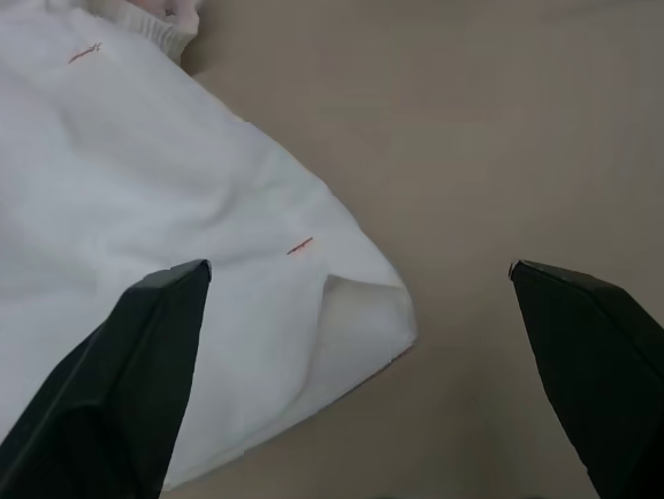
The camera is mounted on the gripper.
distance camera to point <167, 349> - 2.9 inches
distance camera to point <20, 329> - 5.6 inches
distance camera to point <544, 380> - 3.6 inches
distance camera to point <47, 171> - 7.0 inches
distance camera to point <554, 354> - 3.4 inches
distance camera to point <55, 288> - 5.9 inches
